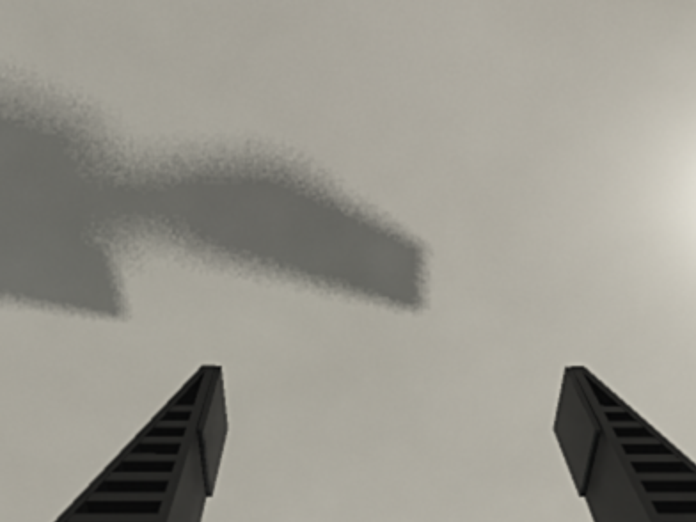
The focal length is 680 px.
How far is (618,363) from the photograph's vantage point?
191 millimetres

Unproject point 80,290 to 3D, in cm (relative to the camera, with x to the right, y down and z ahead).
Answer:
(-6.9, 0.8, 17.6)

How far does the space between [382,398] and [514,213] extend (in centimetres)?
6.4

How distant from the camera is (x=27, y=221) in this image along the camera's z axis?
168 millimetres

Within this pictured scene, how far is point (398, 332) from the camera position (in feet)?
0.606

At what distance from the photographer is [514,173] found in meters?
0.168

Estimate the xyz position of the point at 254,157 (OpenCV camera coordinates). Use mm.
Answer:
(-22, -25, 164)

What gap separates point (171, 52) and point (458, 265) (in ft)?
0.282

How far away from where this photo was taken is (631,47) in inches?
6.17

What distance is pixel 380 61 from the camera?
0.156 meters

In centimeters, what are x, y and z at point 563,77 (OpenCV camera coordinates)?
(5.0, -4.2, 15.9)

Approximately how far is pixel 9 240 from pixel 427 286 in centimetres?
10.6

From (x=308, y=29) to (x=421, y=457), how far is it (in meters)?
0.124

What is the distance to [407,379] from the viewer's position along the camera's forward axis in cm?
19.1

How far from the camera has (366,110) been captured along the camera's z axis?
0.160 meters

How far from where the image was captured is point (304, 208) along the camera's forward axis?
0.170 meters
